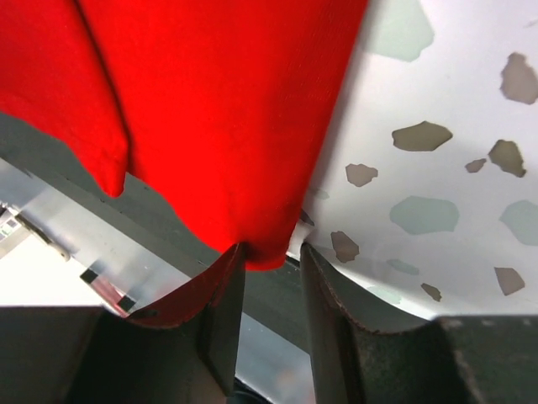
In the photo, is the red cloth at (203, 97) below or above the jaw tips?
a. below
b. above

b.

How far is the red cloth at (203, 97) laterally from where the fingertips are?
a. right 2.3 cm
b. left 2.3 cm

b.

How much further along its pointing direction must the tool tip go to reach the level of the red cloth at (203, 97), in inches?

0.6 in

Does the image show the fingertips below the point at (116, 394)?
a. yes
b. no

b.

